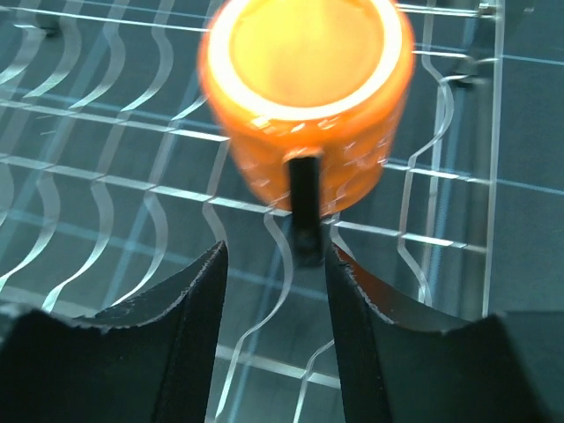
At what distance from the camera does the surface at (334, 89) appear (inches)?

about 5.1 inches

Find the depth of the surface at (499, 207). Answer in inches.

about 9.4 inches

What depth does the camera see the surface at (478, 269) at (inches)?

about 8.9 inches

What's the camera depth reading for the surface at (252, 360) (inches)?

about 8.9 inches

Find the distance between the surface at (349, 371) and the camera. Answer in inches.

about 4.0 inches

